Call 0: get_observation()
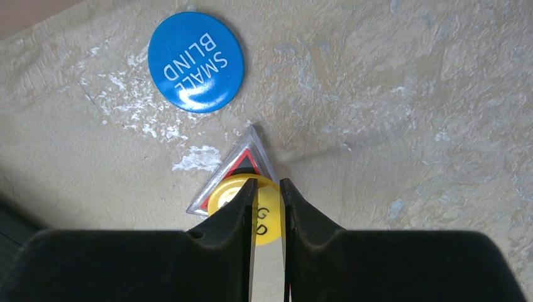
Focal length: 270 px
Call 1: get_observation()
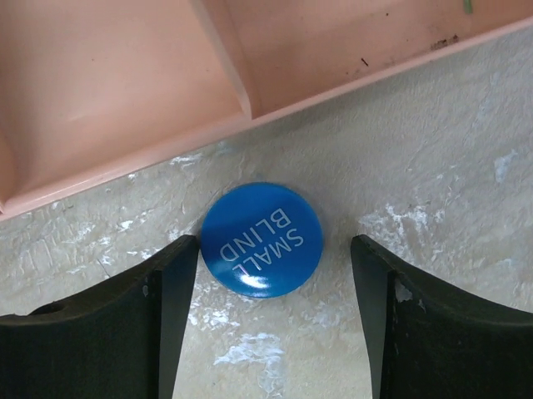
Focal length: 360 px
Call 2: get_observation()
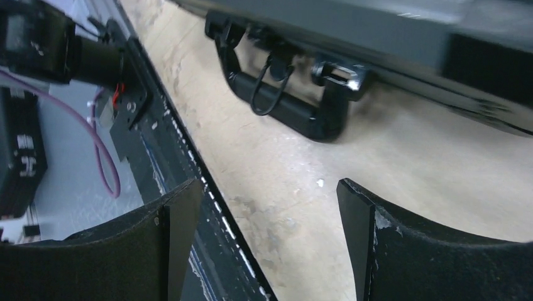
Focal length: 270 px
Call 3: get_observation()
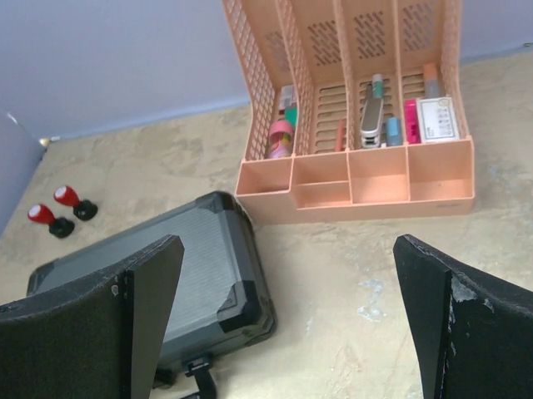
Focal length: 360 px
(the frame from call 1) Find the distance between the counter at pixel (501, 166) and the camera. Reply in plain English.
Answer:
It's roughly 5.5 in from the lens.
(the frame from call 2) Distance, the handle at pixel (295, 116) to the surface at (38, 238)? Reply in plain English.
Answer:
roughly 26.0 in
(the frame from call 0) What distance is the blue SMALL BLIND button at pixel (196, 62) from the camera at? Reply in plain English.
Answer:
5.4 in from the camera.
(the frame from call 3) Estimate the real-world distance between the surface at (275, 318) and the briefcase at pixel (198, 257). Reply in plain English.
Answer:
Around 5.0 in.
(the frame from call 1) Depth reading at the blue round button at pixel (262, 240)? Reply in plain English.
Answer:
Approximately 5.8 in.
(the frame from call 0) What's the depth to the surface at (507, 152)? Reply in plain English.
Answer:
It's roughly 5.8 in from the lens.
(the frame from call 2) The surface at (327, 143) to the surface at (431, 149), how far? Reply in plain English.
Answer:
roughly 2.8 in
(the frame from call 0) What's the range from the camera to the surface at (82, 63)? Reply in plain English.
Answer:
5.9 in from the camera.
